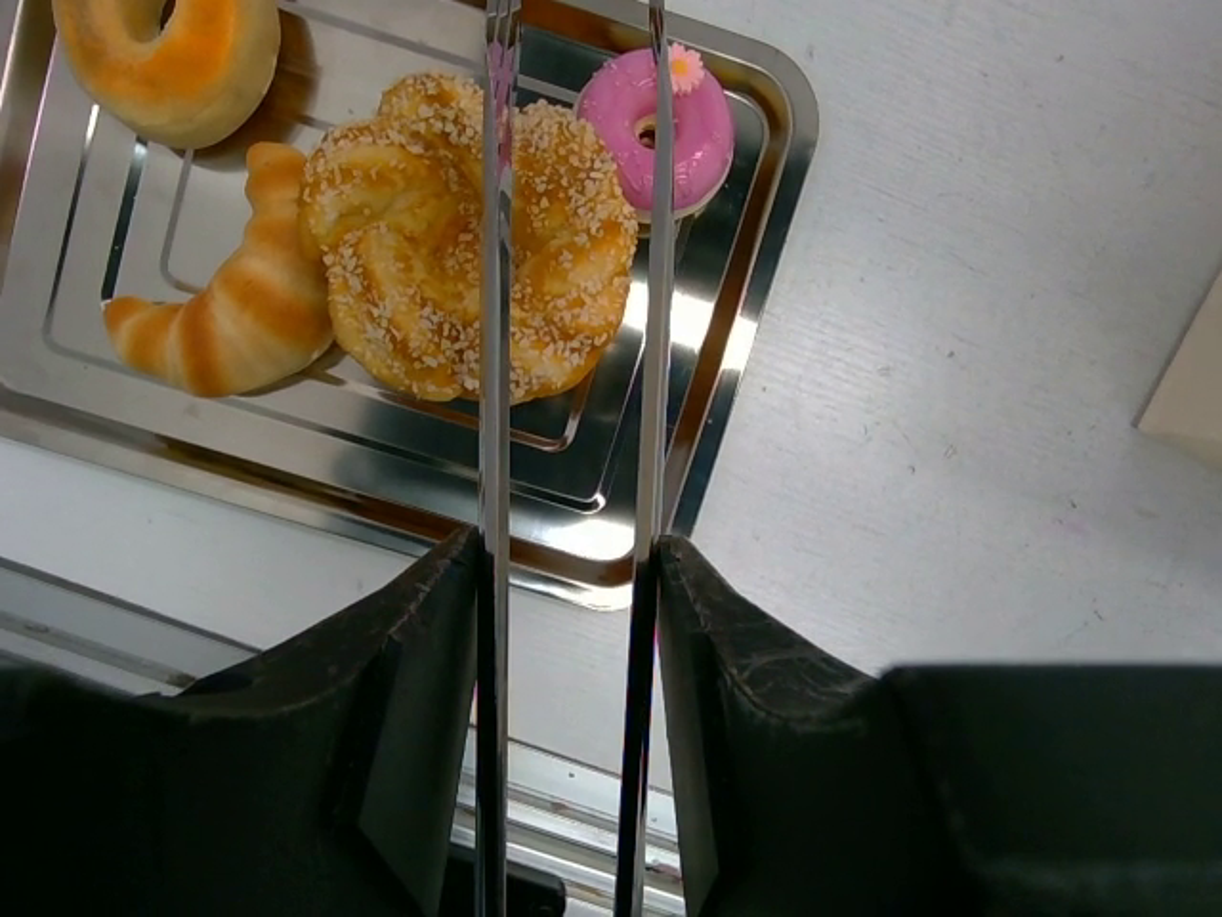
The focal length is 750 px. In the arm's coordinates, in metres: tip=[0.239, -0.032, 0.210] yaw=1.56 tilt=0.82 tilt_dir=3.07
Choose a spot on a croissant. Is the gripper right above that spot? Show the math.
Croissant: pixel (231, 316)
Spot straight below the gripper: (561, 471)
Gap right in the picture ~ -0.132 m
Gap up in the picture ~ 0.066 m
Picture right, in the arm's axes = (cos(yaw), sin(yaw)) = (cos(1.56), sin(1.56)) = (0.011, 1.000)
Picture up, in the arm's axes = (-sin(yaw), cos(yaw)) = (-1.000, 0.011)
Move = gap right * picture right + gap up * picture up = -0.132 * (0.011, 1.000) + 0.066 * (-1.000, 0.011) = (-0.067, -0.131) m
Goal = tip + move = (0.239, -0.032) + (-0.067, -0.131) = (0.172, -0.163) m
Length of the move = sqrt((-0.067)**2 + (-0.131)**2) = 0.147 m
Lined up (within 0.02 m)? 0.147 >= 0.02, so no
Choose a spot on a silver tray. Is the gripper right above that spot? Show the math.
Silver tray: pixel (745, 344)
Spot straight below the gripper: (561, 471)
Gap right in the picture ~ 0.082 m
Gap up in the picture ~ 0.058 m
Picture right, in the arm's axes = (cos(yaw), sin(yaw)) = (cos(1.56), sin(1.56)) = (0.011, 1.000)
Picture up, in the arm's axes = (-sin(yaw), cos(yaw)) = (-1.000, 0.011)
Move = gap right * picture right + gap up * picture up = 0.082 * (0.011, 1.000) + 0.058 * (-1.000, 0.011) = (-0.057, 0.083) m
Goal = tip + move = (0.239, -0.032) + (-0.057, 0.083) = (0.182, 0.051) m
Length of the move = sqrt((-0.057)**2 + 0.083**2) = 0.101 m
Lined up (within 0.02 m)? 0.101 >= 0.02, so no
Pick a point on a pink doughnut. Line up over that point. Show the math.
Pink doughnut: pixel (690, 123)
Spot straight below the gripper: (561, 471)
Gap right in the picture ~ 0.051 m
Gap up in the picture ~ 0.144 m
Picture right, in the arm's axes = (cos(yaw), sin(yaw)) = (cos(1.56), sin(1.56)) = (0.011, 1.000)
Picture up, in the arm's axes = (-sin(yaw), cos(yaw)) = (-1.000, 0.011)
Move = gap right * picture right + gap up * picture up = 0.051 * (0.011, 1.000) + 0.144 * (-1.000, 0.011) = (-0.143, 0.053) m
Goal = tip + move = (0.239, -0.032) + (-0.143, 0.053) = (0.096, 0.021) m
Length of the move = sqrt((-0.143)**2 + 0.053**2) = 0.153 m
Already lined up (within 0.02 m)? 0.153 >= 0.02, so no
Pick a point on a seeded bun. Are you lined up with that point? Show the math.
Seeded bun: pixel (409, 249)
Spot straight below the gripper: (561, 471)
Gap right in the picture ~ -0.055 m
Gap up in the picture ~ 0.086 m
Picture right, in the arm's axes = (cos(yaw), sin(yaw)) = (cos(1.56), sin(1.56)) = (0.011, 1.000)
Picture up, in the arm's axes = (-sin(yaw), cos(yaw)) = (-1.000, 0.011)
Move = gap right * picture right + gap up * picture up = -0.055 * (0.011, 1.000) + 0.086 * (-1.000, 0.011) = (-0.087, -0.054) m
Goal = tip + move = (0.239, -0.032) + (-0.087, -0.054) = (0.152, -0.086) m
Length of the move = sqrt((-0.087)**2 + (-0.054)**2) = 0.102 m
Lined up (within 0.02 m)? 0.102 >= 0.02, so no
